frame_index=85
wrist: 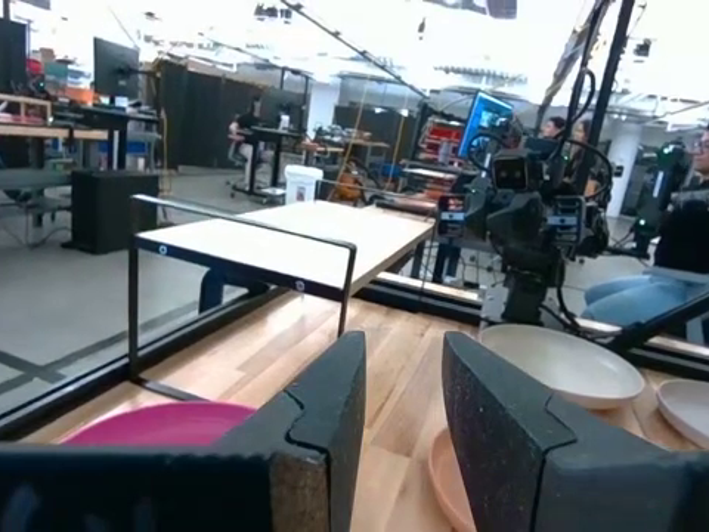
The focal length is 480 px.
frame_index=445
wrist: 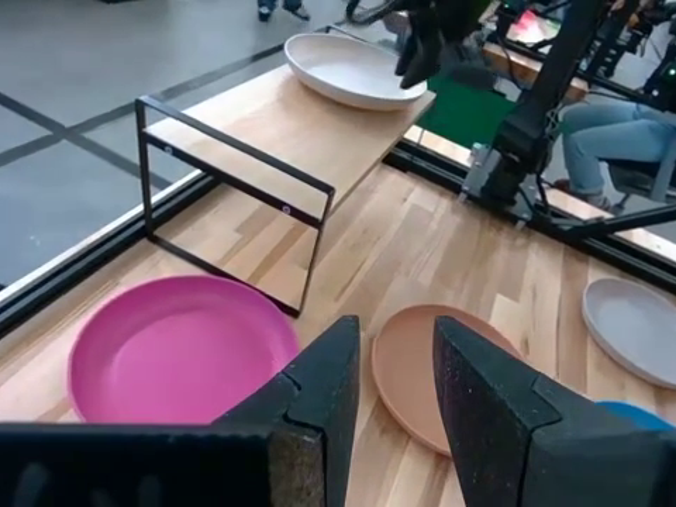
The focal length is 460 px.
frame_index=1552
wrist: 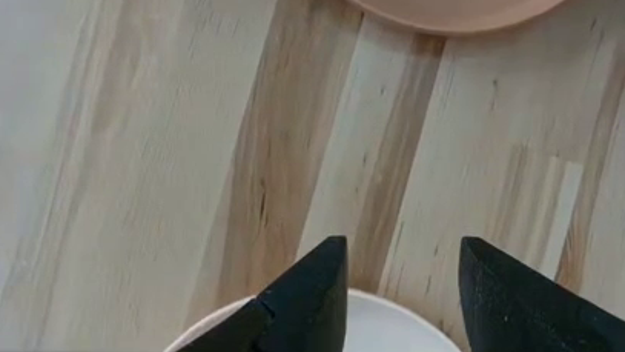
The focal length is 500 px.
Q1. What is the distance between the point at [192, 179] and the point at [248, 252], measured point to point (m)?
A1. 0.05

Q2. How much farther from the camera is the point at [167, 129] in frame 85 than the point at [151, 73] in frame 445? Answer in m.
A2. 2.14

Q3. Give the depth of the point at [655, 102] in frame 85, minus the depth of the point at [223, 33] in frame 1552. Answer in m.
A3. 3.82

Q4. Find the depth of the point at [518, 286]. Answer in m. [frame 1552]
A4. 0.08

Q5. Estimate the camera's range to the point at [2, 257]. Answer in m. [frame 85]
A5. 3.02

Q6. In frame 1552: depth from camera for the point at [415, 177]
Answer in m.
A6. 0.25

